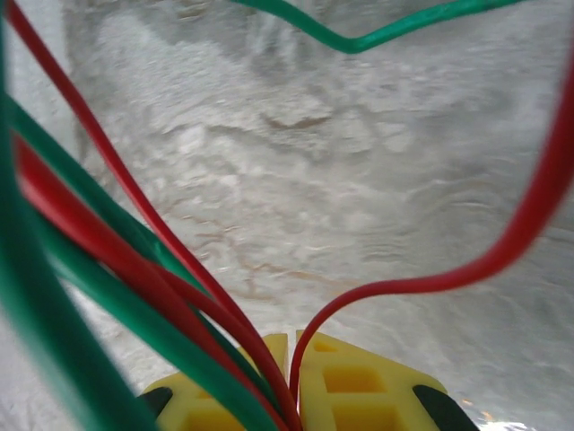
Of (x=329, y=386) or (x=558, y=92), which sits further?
(x=558, y=92)

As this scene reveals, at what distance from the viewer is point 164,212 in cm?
22.4

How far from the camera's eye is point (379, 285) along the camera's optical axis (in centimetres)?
14.4

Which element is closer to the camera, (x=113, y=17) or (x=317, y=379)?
(x=317, y=379)

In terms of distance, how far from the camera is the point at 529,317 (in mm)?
117

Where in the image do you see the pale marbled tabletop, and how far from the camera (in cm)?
(359, 180), 15.2 cm

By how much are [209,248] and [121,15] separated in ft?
0.640

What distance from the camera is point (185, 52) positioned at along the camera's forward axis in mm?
218

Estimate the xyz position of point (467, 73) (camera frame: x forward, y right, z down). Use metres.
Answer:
(0.130, 0.067, -0.053)

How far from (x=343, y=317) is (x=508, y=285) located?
6.6cm

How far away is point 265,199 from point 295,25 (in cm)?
8.8

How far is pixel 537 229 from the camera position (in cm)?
11.6

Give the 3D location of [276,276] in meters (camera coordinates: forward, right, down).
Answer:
(0.175, -0.006, 0.030)

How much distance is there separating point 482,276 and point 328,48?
118 mm

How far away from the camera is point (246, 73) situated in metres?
0.189

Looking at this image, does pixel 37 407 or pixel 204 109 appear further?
pixel 37 407

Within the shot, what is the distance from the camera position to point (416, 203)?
0.139 meters

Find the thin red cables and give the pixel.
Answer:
(121, 180)

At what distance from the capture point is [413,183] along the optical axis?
0.139 meters
